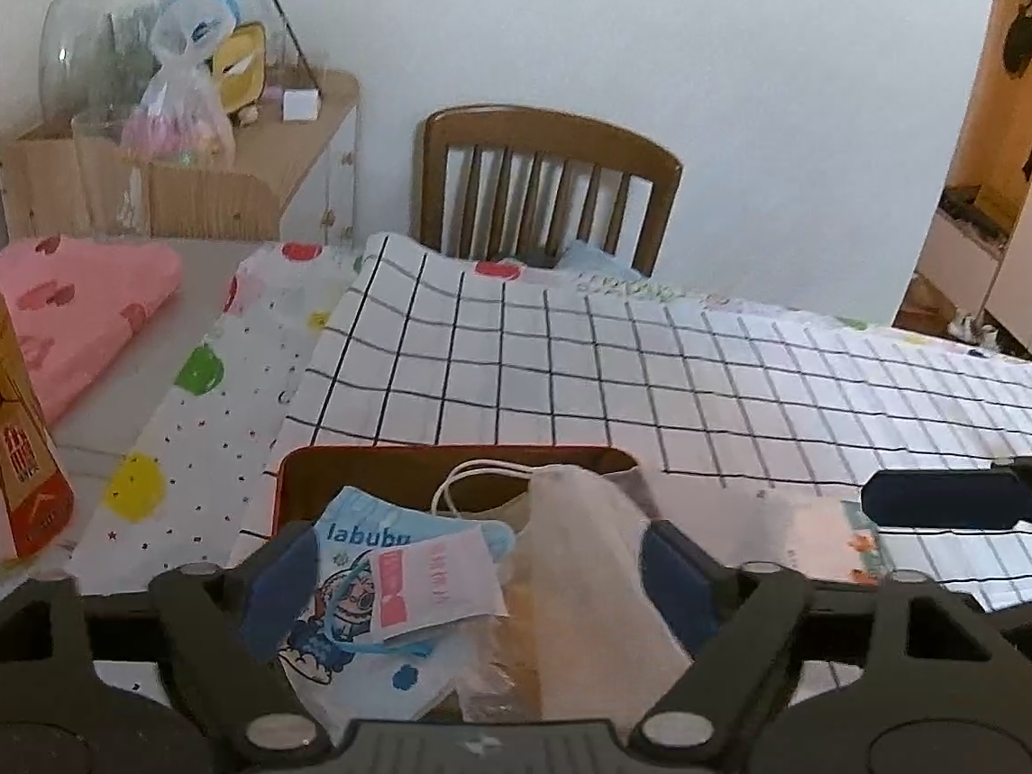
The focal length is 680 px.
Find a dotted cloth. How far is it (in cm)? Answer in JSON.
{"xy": [200, 421], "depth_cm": 41.1}
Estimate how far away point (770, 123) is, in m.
1.161
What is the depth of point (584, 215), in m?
1.175
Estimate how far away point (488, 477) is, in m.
0.342
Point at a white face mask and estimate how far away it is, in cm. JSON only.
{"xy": [592, 565], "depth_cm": 25.6}
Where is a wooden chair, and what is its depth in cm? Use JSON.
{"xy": [547, 177], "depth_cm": 118.3}
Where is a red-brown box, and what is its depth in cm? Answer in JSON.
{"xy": [452, 457], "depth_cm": 33.5}
